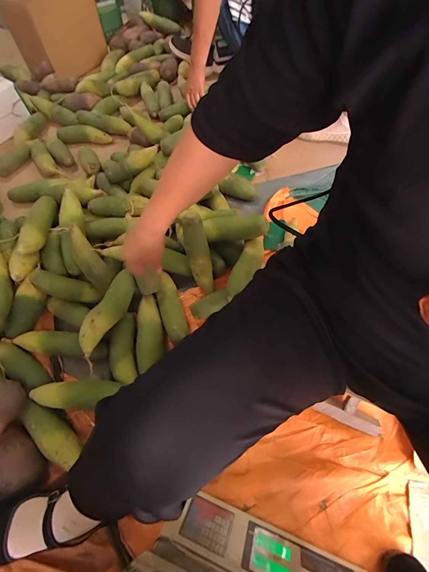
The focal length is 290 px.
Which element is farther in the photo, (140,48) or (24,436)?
(140,48)

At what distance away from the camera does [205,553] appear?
1.471 ft

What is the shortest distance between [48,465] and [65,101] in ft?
4.20

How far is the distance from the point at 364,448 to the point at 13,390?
68.8 cm

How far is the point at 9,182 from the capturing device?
104.8 centimetres

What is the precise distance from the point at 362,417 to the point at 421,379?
14.77 inches

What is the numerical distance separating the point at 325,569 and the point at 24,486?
0.53 metres

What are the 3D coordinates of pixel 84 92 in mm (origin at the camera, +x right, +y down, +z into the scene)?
(-531, -789, 1201)

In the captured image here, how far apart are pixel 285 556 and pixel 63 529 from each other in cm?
34.7

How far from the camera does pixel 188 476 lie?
0.783 ft

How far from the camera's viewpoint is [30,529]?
459 mm

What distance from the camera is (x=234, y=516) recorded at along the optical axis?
0.52m

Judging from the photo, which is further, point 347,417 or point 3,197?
point 3,197

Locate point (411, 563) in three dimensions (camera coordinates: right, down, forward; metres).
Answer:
(0.310, 0.438, 0.464)

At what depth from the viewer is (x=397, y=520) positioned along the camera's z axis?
528 mm

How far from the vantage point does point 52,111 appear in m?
1.17

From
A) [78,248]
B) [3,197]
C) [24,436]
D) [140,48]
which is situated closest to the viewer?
[24,436]

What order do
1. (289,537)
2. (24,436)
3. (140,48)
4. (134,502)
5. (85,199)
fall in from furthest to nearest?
(140,48)
(85,199)
(24,436)
(289,537)
(134,502)

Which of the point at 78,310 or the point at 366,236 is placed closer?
the point at 366,236

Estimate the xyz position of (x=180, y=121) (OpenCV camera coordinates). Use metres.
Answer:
(-0.132, -0.628, 1.125)

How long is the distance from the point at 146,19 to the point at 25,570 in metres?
2.14

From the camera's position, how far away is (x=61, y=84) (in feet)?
4.12

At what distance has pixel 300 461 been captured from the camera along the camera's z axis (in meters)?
0.57
